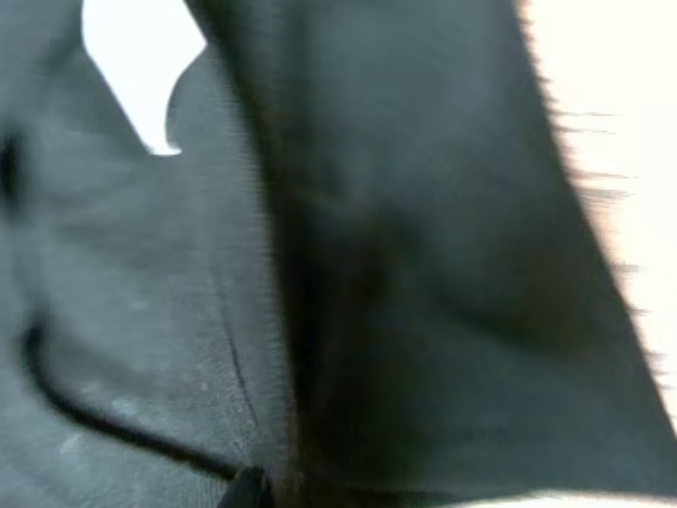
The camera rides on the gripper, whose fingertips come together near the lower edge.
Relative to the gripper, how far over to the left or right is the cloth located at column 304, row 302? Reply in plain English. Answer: Looks like 0.7 cm to the right.
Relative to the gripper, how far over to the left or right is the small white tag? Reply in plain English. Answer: Looks like 4.5 cm to the left.
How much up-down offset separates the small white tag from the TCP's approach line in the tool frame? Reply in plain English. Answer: About 6.3 cm up.
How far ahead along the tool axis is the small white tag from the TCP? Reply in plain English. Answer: 13.9 cm more.
